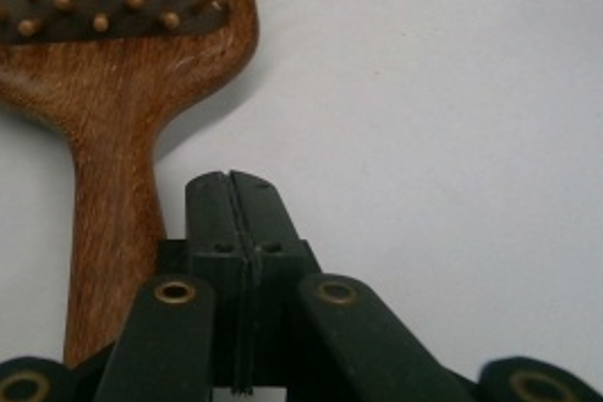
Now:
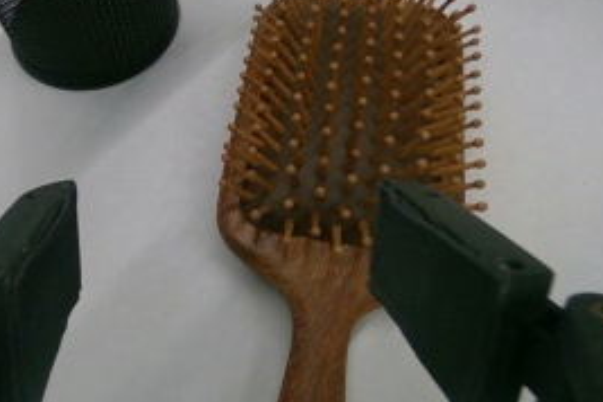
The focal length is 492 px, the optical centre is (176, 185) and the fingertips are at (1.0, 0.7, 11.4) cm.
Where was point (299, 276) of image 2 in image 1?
[63, 89]
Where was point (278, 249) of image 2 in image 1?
[27, 64]
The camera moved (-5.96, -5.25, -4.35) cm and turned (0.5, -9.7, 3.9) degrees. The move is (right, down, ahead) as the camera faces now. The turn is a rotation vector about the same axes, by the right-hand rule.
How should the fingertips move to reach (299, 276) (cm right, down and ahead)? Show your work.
Match in image 1: (63, 89)
Lens distortion: small
Corrected for the turn = (63, 89) rotated by (-0.5, 9.7, -3.9) degrees = (142, 101)
Disparity in y = 101 - 276 = -175 px
Pixels from centre = 101 - 185 = -84 px
Depth = (focal length · move down - pixels from centre · move ahead) / disparity = (492 · (-5.25) - (-84) · (-4.35)) / (-175) = (-2583 - 365.4) / (-175) = -2948.4 / (-175) = 16.8 cm
Right of the camera = (x - centre x) · depth / focal length = (299 - 176) · 16.8 / 492 = 4.2 cm
Down from the camera = (y - centre y) · depth / focal length = (276 - 185) · 16.8 / 492 = 3.1 cm
From the fingertips = (right, down, depth) - fingertips = (4.2, 3.1, 16.8) - (1.0, 0.7, 11.4) = (3.2, 2.4, 5.4) cm
If I closed now, would that point be between the fingertips? no
